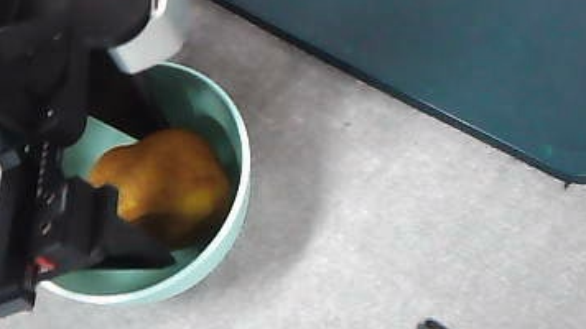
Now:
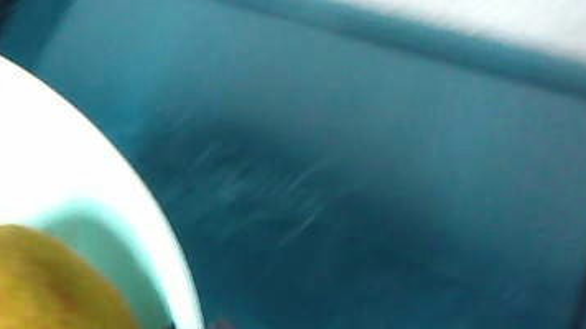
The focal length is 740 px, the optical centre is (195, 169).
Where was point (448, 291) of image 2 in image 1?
[577, 29]
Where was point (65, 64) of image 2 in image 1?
out of view
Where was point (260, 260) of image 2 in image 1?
out of view
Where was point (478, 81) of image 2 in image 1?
out of view
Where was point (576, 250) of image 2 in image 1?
out of view
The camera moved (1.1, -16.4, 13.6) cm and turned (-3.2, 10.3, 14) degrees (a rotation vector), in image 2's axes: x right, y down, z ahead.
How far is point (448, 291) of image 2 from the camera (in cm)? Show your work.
Same point in image 1: (577, 29)
Lens distortion: small
With the camera's turn undone = (577, 29) rotated by (3.2, -10.3, -14) degrees = (380, -72)
Disparity in y = -72 - 291 = -363 px
Pixels from centre = -72 - 169 = -241 px
Depth = (focal length * move down - pixels from centre * move ahead) / disparity = (740 * (-16.4) - (-241) * 13.6) / (-363) = (-12136 - (-3277.6)) / (-363) = -8858.4 / (-363) = 24.4 cm
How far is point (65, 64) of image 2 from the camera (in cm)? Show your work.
Same point in image 1: out of view, so can't triangulate
Estimated depth ≈ 29.6 cm
